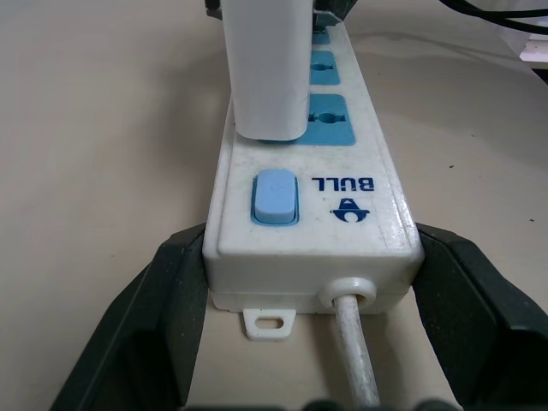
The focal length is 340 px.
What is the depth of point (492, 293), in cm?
6.4
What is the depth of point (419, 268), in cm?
8.8
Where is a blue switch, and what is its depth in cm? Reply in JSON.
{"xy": [275, 201], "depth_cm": 9.0}
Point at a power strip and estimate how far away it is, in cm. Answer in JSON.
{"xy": [311, 226], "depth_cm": 8.9}
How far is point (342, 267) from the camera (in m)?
0.087
